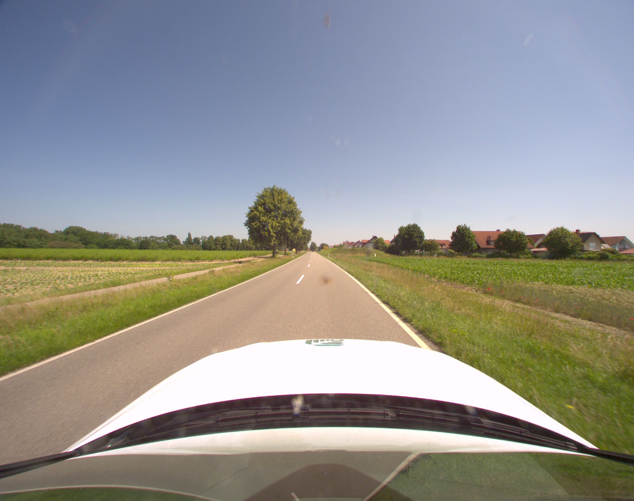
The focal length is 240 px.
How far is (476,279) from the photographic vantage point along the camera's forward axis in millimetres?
15055

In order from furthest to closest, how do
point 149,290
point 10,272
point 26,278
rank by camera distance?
point 10,272, point 26,278, point 149,290

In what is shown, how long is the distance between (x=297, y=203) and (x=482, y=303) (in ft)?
109

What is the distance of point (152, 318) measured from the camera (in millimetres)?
5732

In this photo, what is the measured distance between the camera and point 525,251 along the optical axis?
67.3 m

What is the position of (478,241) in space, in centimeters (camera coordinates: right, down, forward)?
(5131, -239, 7742)

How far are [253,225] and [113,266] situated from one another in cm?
2016

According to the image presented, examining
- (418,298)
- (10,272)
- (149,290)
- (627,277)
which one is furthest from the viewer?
(10,272)

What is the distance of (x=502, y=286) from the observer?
11.9 metres

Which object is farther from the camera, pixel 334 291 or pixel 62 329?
pixel 334 291

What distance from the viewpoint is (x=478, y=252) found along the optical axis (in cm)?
7968

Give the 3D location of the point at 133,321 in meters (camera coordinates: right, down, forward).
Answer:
(-4.27, 1.62, 5.39)

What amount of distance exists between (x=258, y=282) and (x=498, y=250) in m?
88.0

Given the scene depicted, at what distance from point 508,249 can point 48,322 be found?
279 ft

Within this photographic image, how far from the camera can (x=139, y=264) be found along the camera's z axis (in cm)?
3977

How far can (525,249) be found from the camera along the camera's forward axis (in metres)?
65.5

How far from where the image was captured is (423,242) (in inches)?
2989

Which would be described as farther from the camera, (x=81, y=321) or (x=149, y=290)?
(x=149, y=290)

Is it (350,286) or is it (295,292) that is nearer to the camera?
(295,292)

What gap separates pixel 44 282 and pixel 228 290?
1989 cm

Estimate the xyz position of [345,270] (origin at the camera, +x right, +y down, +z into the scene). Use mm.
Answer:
(1761, 1597, 17598)

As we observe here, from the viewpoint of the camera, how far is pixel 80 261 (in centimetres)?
4111

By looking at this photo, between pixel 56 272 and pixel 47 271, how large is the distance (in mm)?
1333
